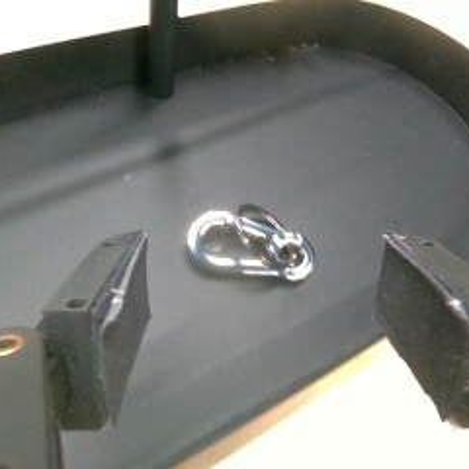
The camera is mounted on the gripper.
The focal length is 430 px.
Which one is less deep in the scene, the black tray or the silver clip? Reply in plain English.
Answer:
The silver clip, it seems.
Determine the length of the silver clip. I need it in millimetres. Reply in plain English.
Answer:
Probably 48 millimetres.
